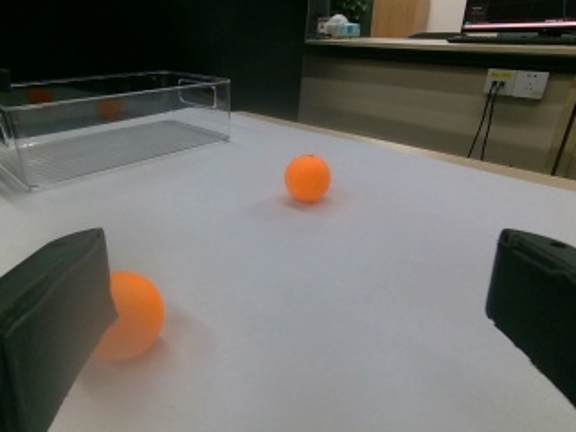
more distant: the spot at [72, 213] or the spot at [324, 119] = The spot at [324, 119]
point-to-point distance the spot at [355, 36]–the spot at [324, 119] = 0.57 meters
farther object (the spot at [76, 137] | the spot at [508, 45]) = The spot at [508, 45]
